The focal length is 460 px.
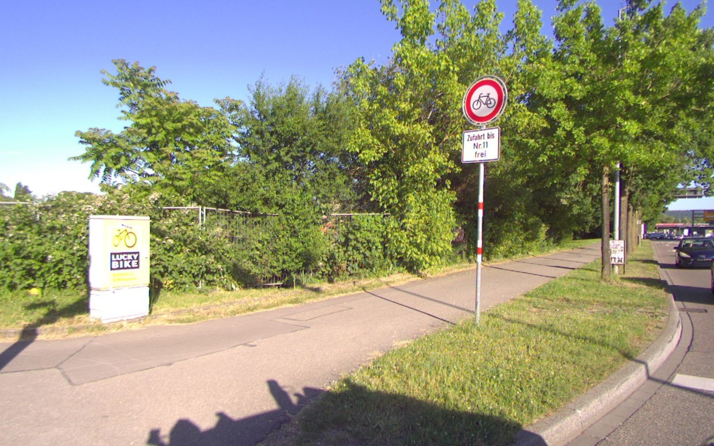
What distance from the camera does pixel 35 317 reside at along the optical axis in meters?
6.16

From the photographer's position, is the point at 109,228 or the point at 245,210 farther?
the point at 245,210

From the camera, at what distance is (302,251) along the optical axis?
39.2 feet

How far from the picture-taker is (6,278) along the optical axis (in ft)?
28.9

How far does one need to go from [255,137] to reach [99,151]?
3863 mm

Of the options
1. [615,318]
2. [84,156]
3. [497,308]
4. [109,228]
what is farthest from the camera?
[84,156]

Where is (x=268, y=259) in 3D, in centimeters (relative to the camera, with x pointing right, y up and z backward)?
(-228, -90, -1180)

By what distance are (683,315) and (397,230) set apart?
6823mm

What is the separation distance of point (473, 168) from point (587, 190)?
6752mm

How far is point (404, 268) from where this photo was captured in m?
14.0

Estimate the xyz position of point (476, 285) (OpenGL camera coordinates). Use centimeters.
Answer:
(306, -155, -1219)

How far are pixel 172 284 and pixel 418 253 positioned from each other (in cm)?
714

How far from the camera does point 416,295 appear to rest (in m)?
10.1

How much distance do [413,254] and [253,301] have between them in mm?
6393

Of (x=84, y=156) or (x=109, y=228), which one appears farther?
(x=84, y=156)

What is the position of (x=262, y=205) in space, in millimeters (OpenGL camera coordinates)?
(-2403, 410, -11572)

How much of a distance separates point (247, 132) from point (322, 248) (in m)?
3.55

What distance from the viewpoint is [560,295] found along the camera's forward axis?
34.9 feet

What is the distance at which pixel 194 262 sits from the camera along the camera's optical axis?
9.92 metres

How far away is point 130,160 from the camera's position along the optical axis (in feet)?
37.3

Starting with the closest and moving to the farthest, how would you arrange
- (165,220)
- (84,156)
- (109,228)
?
(109,228) → (165,220) → (84,156)

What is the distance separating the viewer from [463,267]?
55.3 feet

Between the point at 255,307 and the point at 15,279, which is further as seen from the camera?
the point at 15,279
